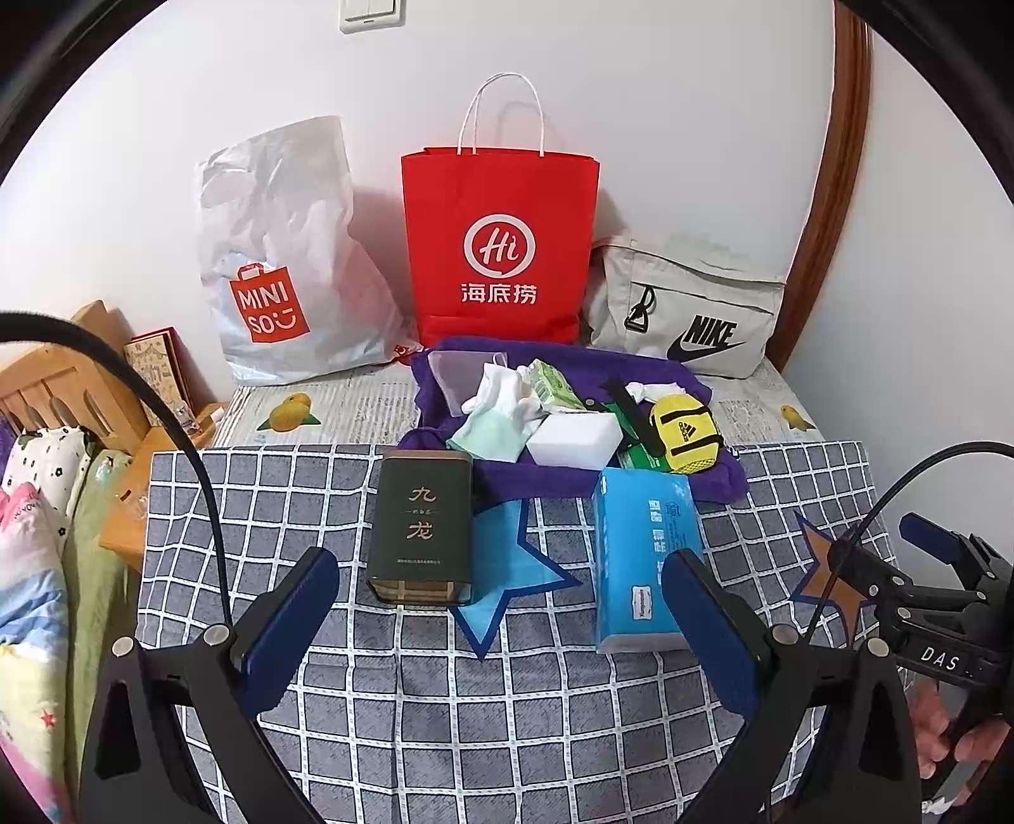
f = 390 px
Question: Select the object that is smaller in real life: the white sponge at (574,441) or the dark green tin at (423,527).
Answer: white sponge

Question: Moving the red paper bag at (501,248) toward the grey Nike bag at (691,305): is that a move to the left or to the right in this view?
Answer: right

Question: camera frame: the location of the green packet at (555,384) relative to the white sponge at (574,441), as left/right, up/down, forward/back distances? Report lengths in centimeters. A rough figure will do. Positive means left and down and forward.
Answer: 1, -6, 7

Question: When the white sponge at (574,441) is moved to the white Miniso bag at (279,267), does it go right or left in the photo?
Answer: left

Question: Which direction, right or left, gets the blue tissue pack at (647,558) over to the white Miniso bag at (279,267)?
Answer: left

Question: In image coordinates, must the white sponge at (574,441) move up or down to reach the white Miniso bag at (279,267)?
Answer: up

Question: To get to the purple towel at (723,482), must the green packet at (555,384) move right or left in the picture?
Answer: right

